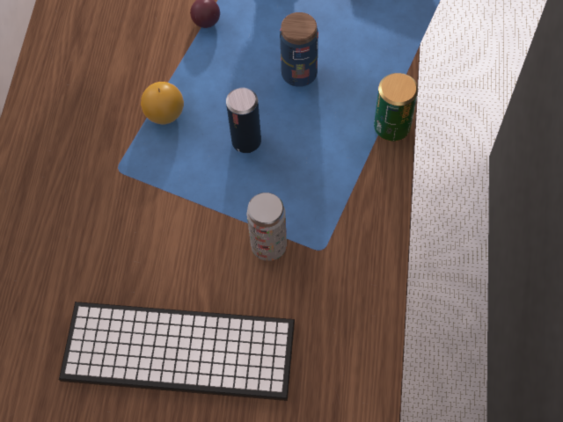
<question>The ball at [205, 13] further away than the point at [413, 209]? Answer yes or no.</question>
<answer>no</answer>
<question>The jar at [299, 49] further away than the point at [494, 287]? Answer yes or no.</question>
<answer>no</answer>
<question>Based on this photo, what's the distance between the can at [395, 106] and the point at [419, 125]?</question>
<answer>Close to 1.03 meters.</answer>
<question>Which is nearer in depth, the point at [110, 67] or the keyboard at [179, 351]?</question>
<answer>The closer one is the keyboard at [179, 351].</answer>
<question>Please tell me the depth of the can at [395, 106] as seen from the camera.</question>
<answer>Around 1.47 meters.</answer>
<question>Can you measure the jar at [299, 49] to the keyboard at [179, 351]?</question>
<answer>About 0.55 meters apart.</answer>
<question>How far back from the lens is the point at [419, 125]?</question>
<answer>The depth is 2.48 meters.</answer>
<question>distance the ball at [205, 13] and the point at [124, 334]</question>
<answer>roughly 0.62 meters</answer>
